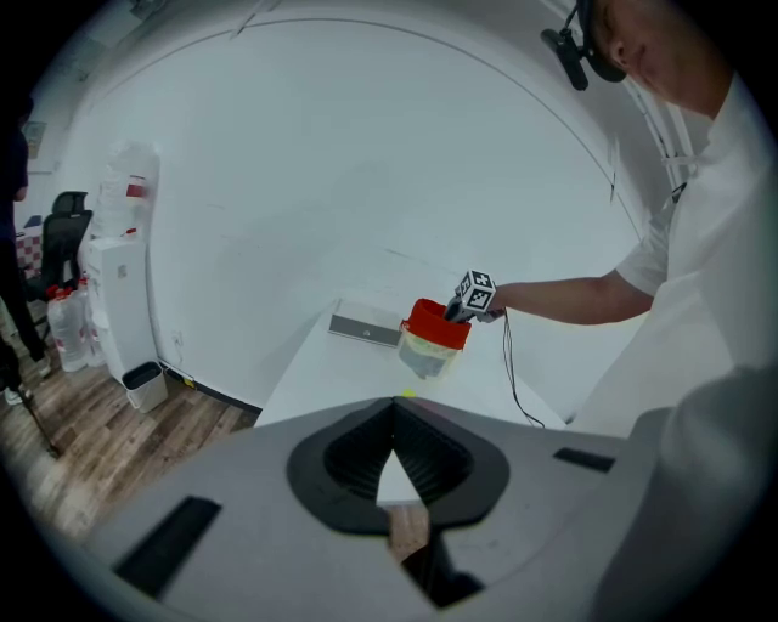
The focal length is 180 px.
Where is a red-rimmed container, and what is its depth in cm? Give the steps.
Pixel: (430, 344)
Opposite edges: (403, 322), (455, 357)
Size in pixels = √((455 − 403)² + (357 − 322)²) = 63 px
Physical size ≈ 17.6 cm
Distance = focal length × physical size ÷ size in pixels = 180 × 17.6 ÷ 63 = 50.3 cm
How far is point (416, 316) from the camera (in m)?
0.493
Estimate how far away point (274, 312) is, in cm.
66.4
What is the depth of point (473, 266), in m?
0.691
